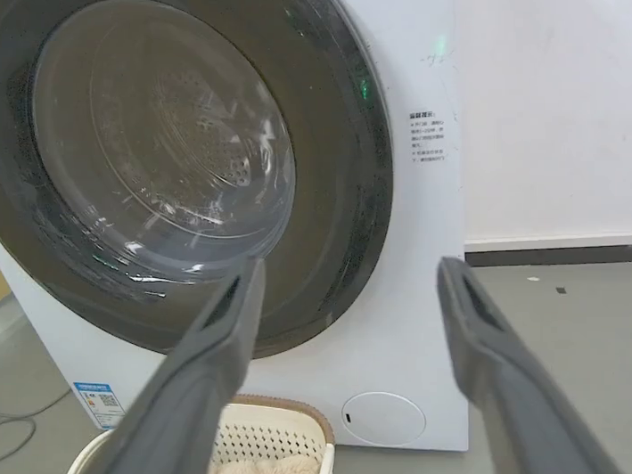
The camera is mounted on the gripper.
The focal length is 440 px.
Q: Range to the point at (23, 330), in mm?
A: 1190 millimeters
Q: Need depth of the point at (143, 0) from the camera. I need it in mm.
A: 392 millimeters
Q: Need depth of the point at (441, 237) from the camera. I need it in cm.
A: 43.7 centimeters
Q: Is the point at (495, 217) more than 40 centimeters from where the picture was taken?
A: yes
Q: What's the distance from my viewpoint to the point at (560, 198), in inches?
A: 35.5 inches
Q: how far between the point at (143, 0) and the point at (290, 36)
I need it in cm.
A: 14.6 centimeters
